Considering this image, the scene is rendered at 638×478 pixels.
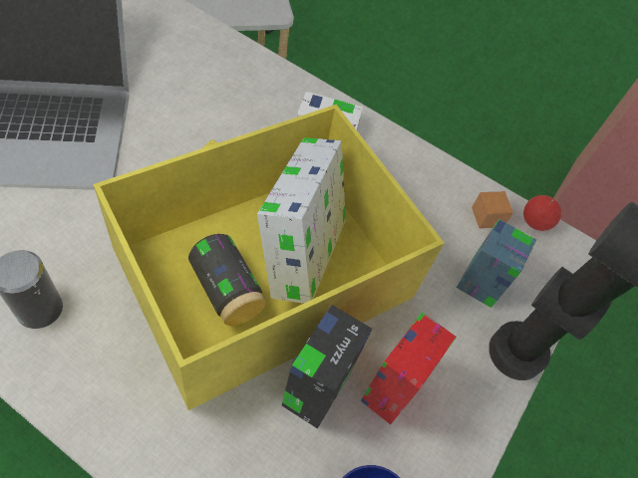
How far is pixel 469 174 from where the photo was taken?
3.746 ft

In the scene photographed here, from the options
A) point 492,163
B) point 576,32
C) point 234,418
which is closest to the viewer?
point 234,418

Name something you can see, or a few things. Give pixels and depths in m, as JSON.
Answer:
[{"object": "cube", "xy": [491, 208], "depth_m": 1.038}]

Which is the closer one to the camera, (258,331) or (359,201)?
(258,331)

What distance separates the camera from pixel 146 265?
3.086ft

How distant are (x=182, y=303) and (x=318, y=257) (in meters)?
0.23

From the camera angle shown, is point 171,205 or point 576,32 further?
point 576,32

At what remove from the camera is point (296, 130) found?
947mm

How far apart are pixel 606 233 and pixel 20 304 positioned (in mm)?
732

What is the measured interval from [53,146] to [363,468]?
0.75m

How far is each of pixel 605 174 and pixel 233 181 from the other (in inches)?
53.09

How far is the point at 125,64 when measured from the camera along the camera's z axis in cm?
110.2

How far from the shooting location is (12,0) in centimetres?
102.4

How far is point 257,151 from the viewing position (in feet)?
3.08

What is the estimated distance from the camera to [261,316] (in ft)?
3.01

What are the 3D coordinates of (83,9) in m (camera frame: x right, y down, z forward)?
(-0.421, -0.410, 1.044)

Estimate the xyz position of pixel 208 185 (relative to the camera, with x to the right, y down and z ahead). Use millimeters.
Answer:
(-177, -86, 940)

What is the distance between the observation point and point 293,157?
888mm
